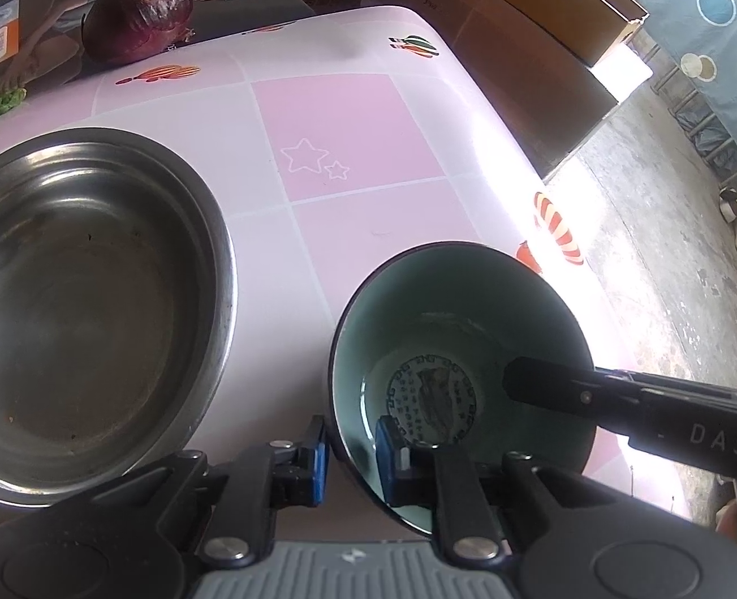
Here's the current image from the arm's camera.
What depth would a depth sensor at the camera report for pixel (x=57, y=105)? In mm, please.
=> 213 millimetres.
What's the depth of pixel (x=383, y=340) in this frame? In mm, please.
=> 175 millimetres.
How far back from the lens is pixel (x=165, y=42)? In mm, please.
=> 280 millimetres.
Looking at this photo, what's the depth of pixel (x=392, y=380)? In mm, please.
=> 176 millimetres.
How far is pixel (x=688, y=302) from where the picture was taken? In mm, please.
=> 1066 millimetres.
